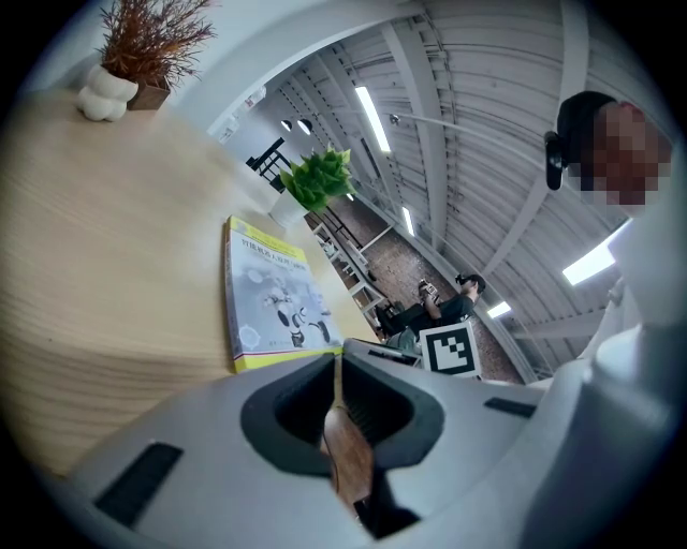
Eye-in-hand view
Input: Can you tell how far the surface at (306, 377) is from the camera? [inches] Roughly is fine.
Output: 3 in
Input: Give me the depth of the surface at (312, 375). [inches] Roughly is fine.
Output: 3 in
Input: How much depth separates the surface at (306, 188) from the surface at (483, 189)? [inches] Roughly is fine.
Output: 55 in
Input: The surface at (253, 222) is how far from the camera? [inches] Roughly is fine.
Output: 14 in
